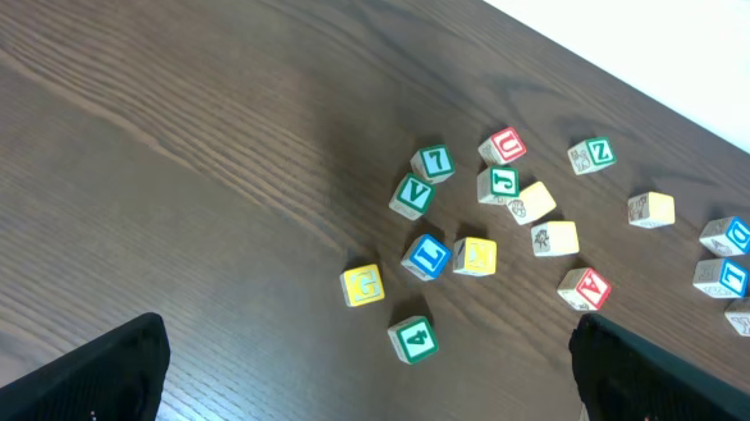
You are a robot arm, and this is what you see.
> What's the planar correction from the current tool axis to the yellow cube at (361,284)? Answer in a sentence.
The gripper should go 0.4 centimeters to the left and 15.5 centimeters down.
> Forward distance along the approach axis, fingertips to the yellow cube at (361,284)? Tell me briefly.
Around 21.2 centimeters to go.
